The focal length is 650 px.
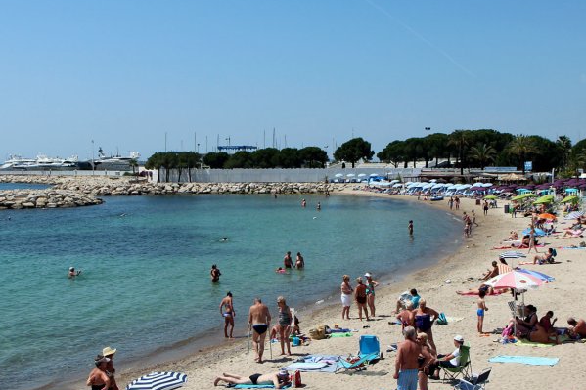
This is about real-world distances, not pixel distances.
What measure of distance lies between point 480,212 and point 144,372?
1857 inches

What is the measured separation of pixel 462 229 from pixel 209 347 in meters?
32.6

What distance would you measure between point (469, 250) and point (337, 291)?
1180cm

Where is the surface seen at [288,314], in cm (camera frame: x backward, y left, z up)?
(-1469, 11, -271)

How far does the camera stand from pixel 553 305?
1752cm

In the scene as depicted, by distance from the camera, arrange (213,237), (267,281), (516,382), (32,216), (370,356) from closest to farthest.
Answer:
(516,382), (370,356), (267,281), (213,237), (32,216)

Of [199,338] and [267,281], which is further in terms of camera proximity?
[267,281]

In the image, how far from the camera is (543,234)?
115ft

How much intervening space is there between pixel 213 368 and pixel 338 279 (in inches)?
539

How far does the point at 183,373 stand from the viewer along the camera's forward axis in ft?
45.0

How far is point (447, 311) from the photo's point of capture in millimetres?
18297

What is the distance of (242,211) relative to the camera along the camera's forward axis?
6940cm

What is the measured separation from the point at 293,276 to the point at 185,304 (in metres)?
6.80

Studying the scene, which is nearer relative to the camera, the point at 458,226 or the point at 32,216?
the point at 458,226

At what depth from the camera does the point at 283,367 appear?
1343cm

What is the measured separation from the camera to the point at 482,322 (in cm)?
1542

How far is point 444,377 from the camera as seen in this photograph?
37.1 ft

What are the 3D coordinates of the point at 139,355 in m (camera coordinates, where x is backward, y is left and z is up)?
(-16.69, 3.95, -4.13)

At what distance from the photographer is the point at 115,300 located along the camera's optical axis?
23.3 metres

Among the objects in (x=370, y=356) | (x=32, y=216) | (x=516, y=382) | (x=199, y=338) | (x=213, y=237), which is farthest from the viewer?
(x=32, y=216)

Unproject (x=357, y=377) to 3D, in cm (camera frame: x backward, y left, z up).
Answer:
(-1220, -122, -345)

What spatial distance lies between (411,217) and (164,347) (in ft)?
139

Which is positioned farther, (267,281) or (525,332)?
(267,281)
